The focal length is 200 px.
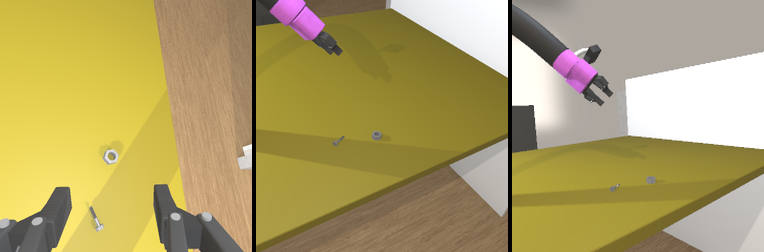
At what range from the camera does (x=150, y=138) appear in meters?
0.452

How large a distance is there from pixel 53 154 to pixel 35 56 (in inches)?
8.16

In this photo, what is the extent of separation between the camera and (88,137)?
39.8 cm

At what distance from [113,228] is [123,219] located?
0.081 feet

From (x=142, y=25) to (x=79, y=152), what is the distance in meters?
0.427

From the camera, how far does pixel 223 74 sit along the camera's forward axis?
1835 millimetres

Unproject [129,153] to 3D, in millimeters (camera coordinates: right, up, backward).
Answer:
(6, -57, -418)

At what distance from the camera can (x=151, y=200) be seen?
398mm

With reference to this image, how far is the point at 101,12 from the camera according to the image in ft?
1.773

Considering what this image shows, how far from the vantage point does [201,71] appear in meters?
1.717

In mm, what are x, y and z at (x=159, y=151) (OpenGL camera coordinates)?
(75, -57, -449)

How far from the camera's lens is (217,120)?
5.135 feet

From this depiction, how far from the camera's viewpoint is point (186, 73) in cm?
162.3

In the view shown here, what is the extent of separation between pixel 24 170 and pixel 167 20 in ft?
6.125

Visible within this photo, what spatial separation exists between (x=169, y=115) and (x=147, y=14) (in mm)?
341

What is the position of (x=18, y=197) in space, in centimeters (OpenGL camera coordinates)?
(-16.6, -11.1, -31.8)

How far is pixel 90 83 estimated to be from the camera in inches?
17.52
